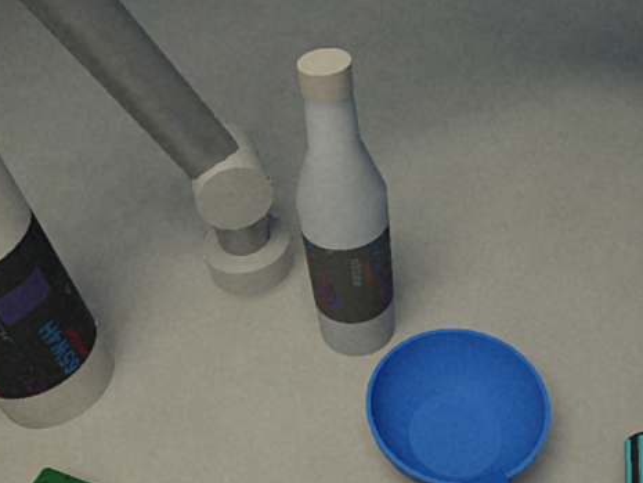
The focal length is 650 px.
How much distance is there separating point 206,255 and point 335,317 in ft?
0.457

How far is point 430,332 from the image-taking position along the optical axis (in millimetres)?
443

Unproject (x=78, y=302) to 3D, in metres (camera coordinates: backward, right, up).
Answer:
(-0.462, -0.172, -0.043)

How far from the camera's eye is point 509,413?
430 millimetres

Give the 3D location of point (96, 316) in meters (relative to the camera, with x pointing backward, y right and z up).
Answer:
(-0.555, -0.192, -0.064)

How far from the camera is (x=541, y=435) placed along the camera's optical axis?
37.9 centimetres

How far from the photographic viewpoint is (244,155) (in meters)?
0.481

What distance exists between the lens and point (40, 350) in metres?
0.433

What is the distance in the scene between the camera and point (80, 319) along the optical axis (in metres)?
0.462

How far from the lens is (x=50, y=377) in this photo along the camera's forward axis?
1.473ft

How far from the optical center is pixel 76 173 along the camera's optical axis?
2.335 feet

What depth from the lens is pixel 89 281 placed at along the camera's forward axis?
1.926ft

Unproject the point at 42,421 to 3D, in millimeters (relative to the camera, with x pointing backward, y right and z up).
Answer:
(-474, -203, -130)
